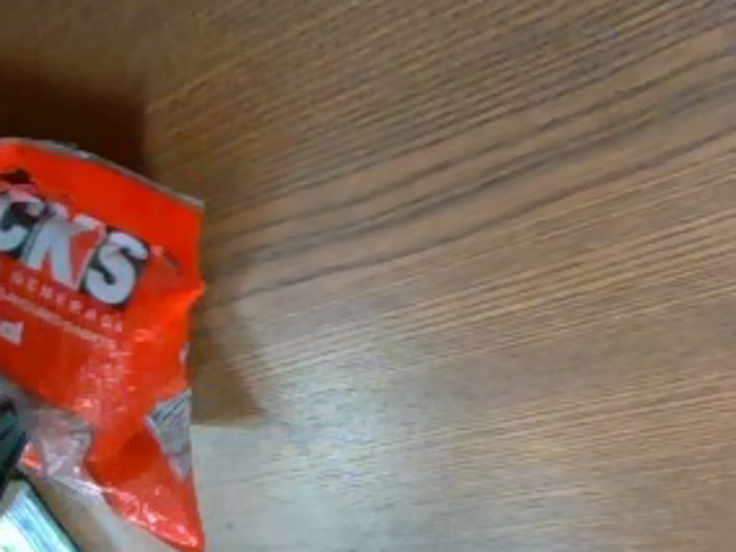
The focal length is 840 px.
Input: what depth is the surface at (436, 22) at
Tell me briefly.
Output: From where the picture was taken, the surface at (436, 22) is about 192 millimeters away.
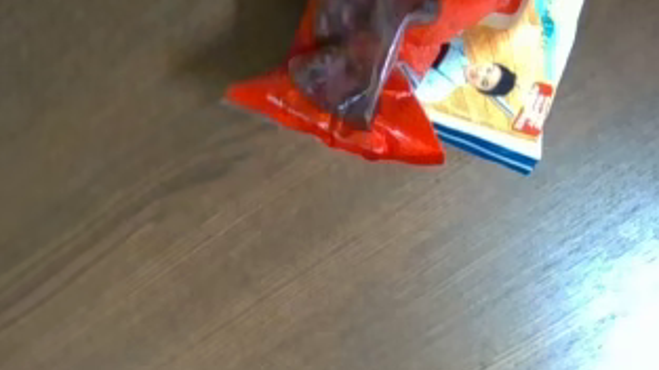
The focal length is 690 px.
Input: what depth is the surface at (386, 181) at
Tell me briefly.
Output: From where the picture was taken, the surface at (386, 181) is about 396 millimeters away.
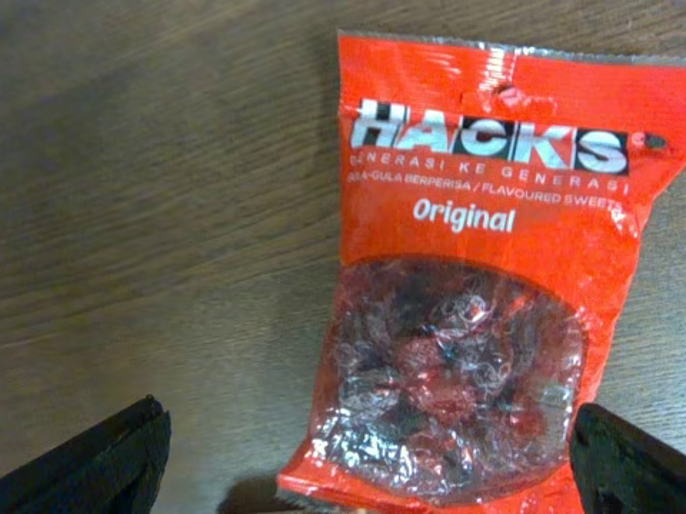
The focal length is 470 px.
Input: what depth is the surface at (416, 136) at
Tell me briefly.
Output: From where the picture was taken, the surface at (416, 136) is about 151 millimeters away.
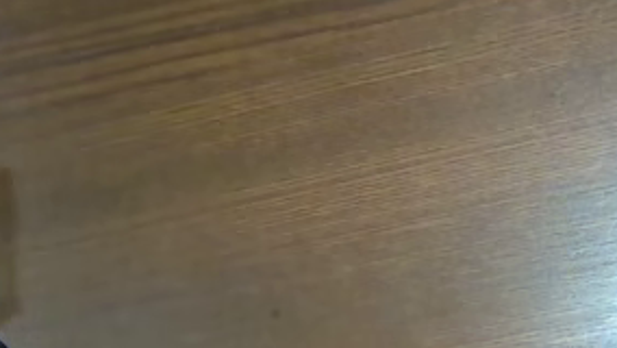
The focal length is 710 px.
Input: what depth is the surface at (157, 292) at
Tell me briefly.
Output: From where the picture was taken, the surface at (157, 292) is about 376 millimeters away.
